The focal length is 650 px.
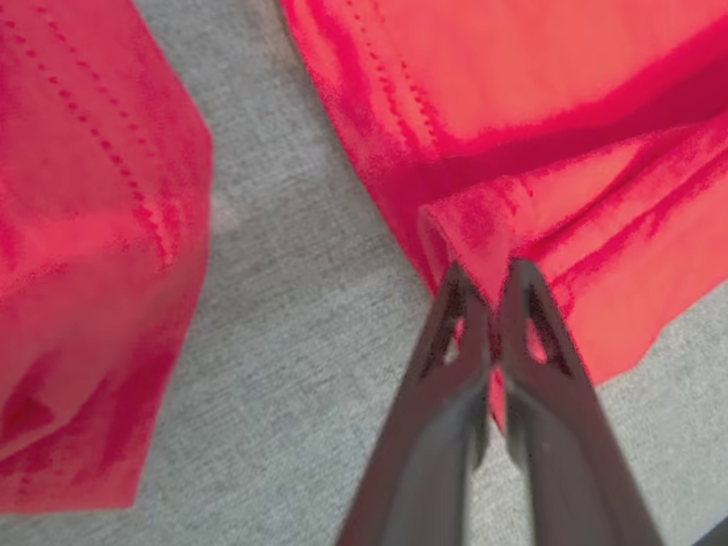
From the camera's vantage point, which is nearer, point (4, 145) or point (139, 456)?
point (4, 145)

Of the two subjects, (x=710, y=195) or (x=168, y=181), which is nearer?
(x=168, y=181)

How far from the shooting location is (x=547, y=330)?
0.09 metres

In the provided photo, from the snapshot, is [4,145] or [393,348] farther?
[393,348]

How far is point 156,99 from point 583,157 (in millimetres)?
80

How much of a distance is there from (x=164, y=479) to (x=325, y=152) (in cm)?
7.2

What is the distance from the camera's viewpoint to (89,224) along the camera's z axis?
0.10 metres

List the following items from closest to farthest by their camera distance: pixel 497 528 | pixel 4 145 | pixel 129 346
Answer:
pixel 4 145 → pixel 129 346 → pixel 497 528

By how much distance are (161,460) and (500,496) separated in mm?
82

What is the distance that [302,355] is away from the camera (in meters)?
0.14

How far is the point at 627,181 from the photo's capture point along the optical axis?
0.441ft

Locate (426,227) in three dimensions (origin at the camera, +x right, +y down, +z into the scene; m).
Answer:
(0.012, -0.008, 0.124)

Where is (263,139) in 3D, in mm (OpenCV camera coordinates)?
(-18, -24, 124)

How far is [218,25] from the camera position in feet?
0.38

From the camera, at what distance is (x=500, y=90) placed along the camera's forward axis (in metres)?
0.13

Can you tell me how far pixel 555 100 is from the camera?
13.3cm

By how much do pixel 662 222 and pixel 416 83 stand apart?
6.3cm

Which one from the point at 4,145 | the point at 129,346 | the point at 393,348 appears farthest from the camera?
the point at 393,348

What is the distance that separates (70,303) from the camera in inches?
3.89

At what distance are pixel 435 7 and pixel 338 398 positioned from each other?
8.4 cm

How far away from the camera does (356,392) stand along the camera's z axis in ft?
0.49

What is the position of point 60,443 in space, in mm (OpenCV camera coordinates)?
(-50, 28, 128)

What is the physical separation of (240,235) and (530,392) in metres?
0.07
